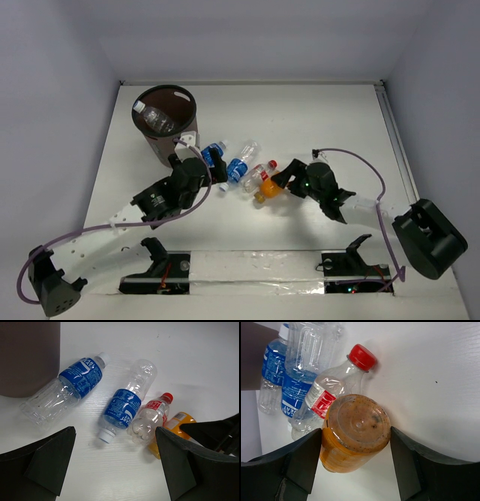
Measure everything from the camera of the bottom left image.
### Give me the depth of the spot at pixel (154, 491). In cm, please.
34.1 centimeters

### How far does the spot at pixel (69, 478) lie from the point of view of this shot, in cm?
29.1 centimeters

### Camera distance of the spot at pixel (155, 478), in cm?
34.9 centimeters

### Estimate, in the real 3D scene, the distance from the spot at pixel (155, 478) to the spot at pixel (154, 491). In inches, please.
1.1 inches

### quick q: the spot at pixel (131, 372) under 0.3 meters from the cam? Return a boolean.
False

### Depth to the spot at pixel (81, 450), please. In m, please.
0.309 meters

